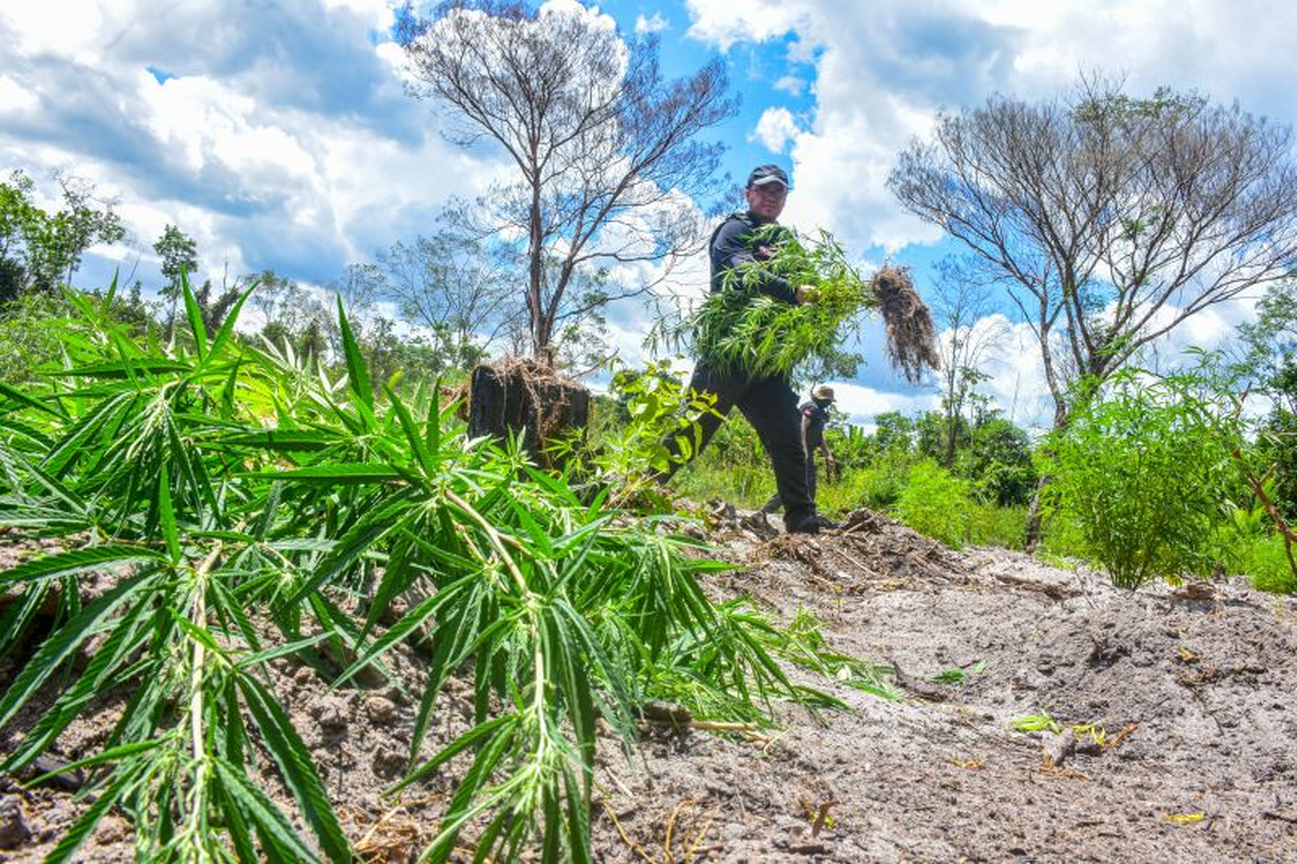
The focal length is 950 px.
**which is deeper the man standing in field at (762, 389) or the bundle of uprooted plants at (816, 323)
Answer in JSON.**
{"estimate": "man standing in field"}

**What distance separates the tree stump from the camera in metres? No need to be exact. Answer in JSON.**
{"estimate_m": 3.7}

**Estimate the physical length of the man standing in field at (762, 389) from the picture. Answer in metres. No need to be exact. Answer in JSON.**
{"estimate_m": 1.7}

